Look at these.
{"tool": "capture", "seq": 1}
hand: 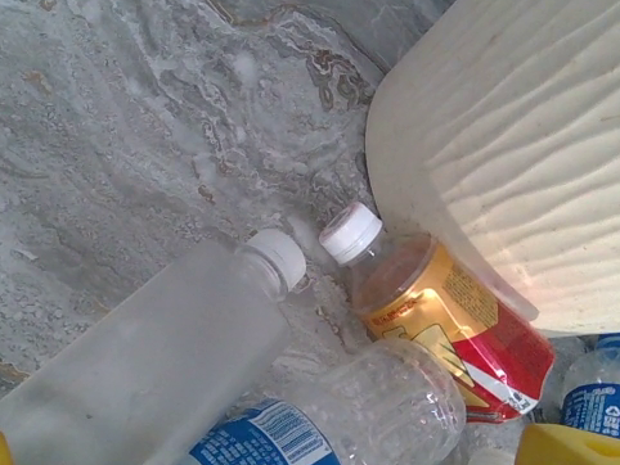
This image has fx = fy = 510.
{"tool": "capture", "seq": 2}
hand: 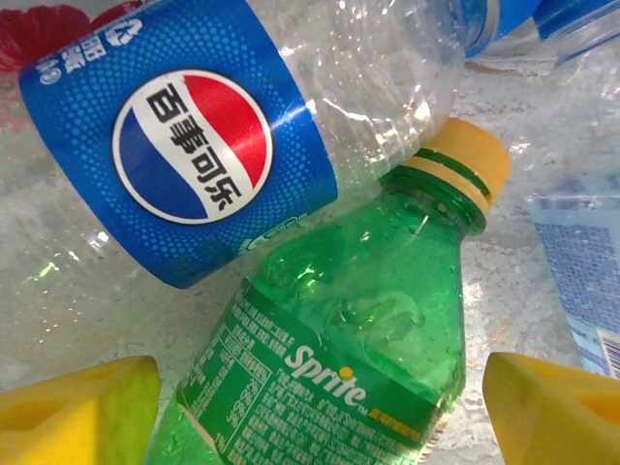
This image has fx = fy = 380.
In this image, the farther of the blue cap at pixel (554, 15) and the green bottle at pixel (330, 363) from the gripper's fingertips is the blue cap.
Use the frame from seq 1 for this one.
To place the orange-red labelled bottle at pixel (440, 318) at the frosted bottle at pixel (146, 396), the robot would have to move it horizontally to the left in the image.
